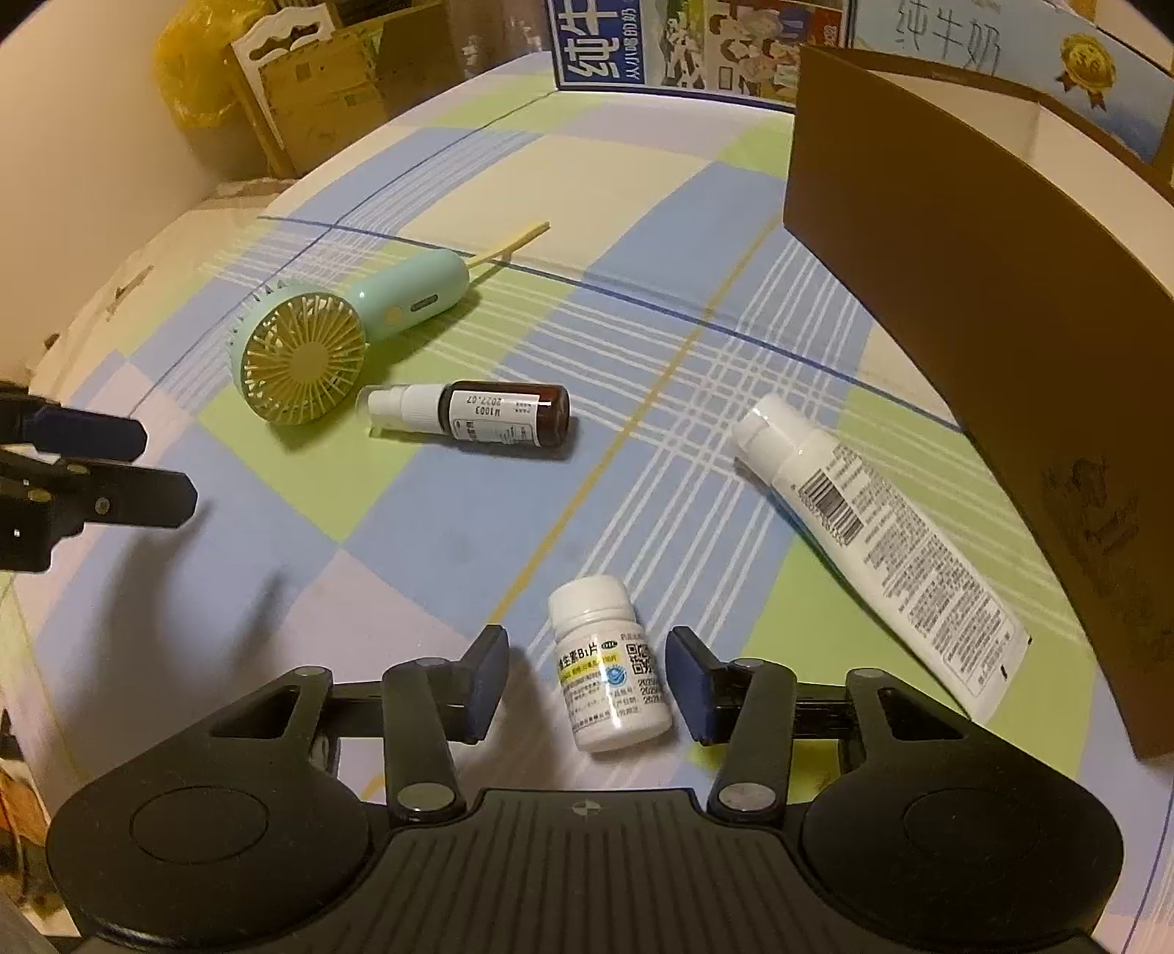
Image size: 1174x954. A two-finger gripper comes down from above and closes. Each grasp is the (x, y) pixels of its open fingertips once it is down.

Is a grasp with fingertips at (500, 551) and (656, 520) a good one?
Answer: No

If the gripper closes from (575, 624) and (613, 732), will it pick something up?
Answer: No

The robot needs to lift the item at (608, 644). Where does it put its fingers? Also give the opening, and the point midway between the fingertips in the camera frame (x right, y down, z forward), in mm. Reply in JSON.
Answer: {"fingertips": [[528, 693], [685, 649]], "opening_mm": 49, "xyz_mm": [6, 49, 160]}

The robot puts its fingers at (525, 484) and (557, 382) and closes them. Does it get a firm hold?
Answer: Yes

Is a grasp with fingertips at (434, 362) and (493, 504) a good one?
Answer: Yes

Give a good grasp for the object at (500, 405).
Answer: [[448, 492], [472, 368]]

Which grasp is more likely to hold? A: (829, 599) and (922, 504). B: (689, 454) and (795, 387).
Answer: A

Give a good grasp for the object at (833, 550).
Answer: [[836, 620], [924, 503]]

